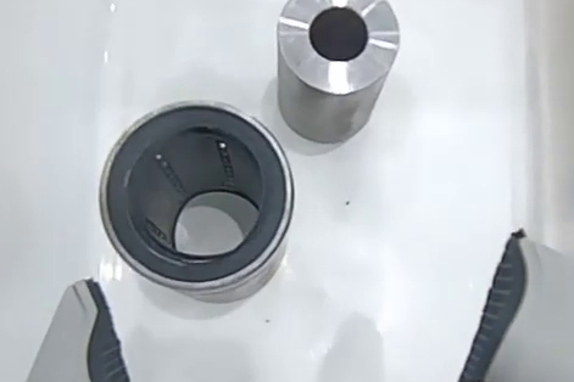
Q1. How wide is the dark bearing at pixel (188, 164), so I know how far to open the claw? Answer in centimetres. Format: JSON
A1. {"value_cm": 5.1}

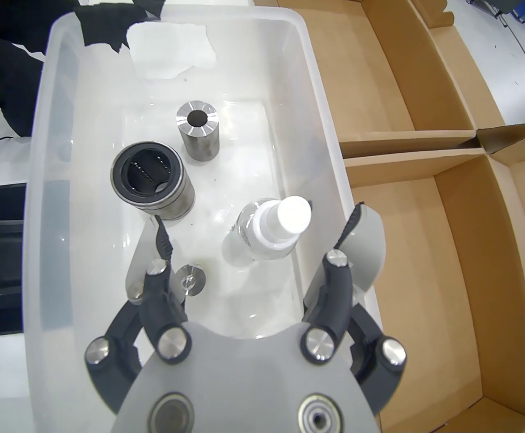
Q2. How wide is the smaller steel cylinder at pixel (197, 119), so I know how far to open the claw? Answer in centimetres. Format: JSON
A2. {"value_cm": 3.4}

